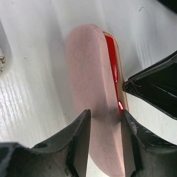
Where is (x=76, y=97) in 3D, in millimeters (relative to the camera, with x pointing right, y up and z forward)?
(-12, -10, 184)

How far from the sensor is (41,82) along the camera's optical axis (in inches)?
7.84

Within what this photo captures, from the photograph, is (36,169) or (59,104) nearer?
(36,169)

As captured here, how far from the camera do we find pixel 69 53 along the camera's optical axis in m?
0.180

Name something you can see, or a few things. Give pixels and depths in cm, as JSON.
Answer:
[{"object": "half-open pink case", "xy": [90, 84], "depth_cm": 15.6}]

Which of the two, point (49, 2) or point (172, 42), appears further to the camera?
point (172, 42)

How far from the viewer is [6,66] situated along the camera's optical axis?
0.617ft

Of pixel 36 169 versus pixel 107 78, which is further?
pixel 107 78

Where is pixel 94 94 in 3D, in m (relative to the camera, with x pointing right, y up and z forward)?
(0.006, -0.005, 0.152)

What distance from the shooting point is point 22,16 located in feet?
0.613

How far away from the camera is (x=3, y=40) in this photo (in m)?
0.185

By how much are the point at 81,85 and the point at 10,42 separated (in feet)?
0.298

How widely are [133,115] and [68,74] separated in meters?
0.113

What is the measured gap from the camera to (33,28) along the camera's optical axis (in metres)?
0.191

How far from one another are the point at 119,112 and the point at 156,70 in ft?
0.199

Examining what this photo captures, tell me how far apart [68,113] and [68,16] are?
11.8 cm

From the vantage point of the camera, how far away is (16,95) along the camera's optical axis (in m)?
0.194

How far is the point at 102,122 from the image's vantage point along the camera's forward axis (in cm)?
15.3
